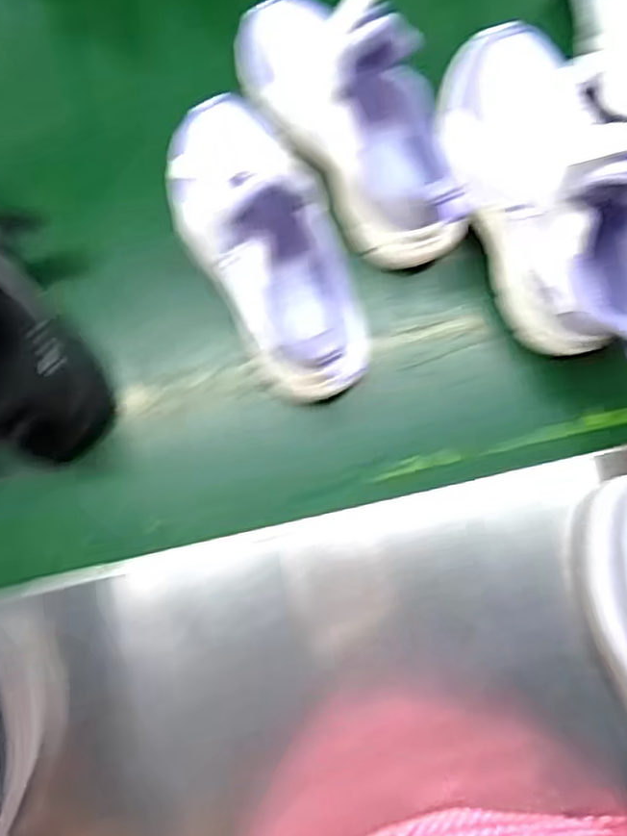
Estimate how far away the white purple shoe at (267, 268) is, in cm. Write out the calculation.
Edges: (189, 110), (354, 386)
Real span parallel to the image plane ≈ 22.6 cm
Span in pixels = √((354 - 189)² + (386 - 110)²) = 322 px
Focal length ≈ 690 px
Depth = focal length · real span / span in pixels = 690 · 22.6 / 322 = 48.4 cm
